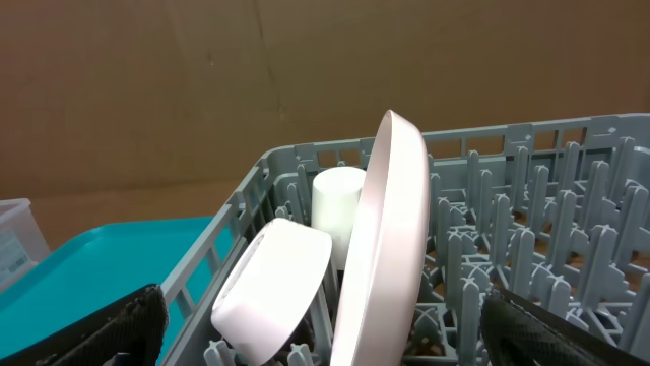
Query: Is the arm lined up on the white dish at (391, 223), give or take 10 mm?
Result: No
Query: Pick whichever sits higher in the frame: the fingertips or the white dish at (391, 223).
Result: The white dish at (391, 223)
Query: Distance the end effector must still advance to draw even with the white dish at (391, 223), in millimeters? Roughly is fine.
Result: 37 mm
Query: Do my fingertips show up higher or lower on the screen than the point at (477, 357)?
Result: Higher
